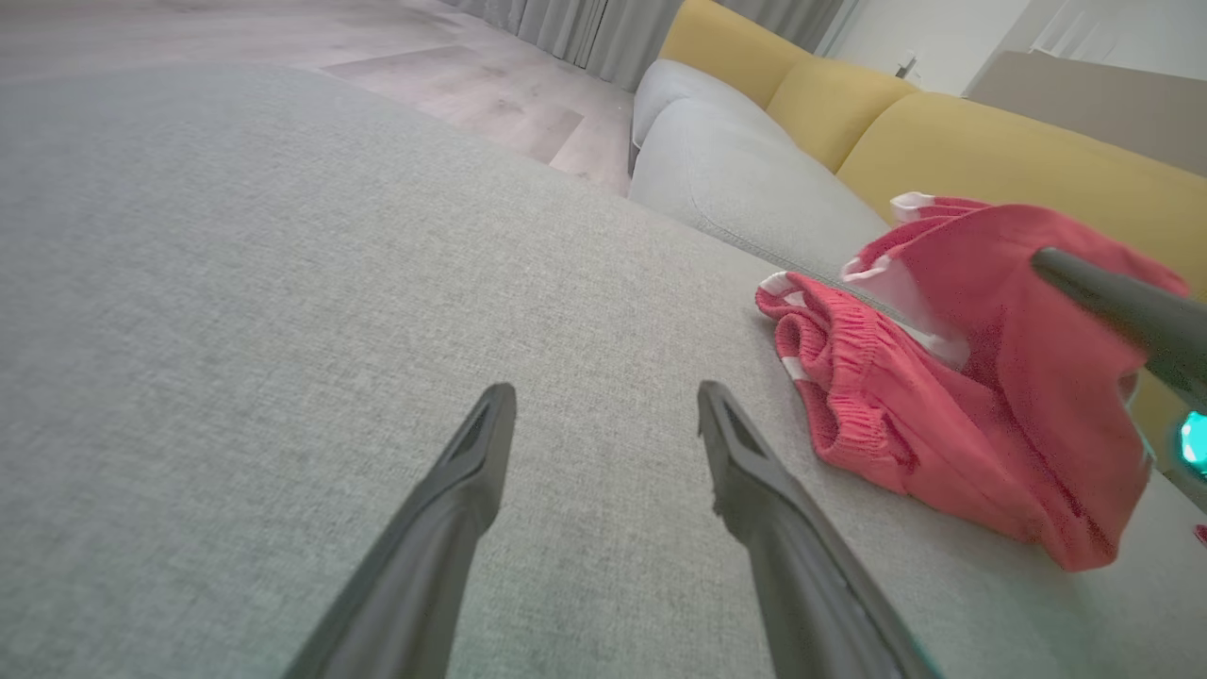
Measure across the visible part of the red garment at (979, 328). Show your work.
Physical size ≈ 13.6 cm
Edge pixels: (906, 492), (1034, 207)
Size in the image = √((1034 - 906)² + (492 - 207)²) = 312 px
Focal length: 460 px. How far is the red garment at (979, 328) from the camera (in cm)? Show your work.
Distance = focal length × physical size / size in the image = 460 × 13.6 / 312 = 20.1 cm
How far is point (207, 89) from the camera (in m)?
0.26
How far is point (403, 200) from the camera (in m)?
0.23
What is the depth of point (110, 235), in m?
0.15
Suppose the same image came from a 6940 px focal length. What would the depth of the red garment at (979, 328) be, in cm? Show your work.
Distance = focal length × physical size / size in the image = 6940 × 13.6 / 312 = 302.5 cm
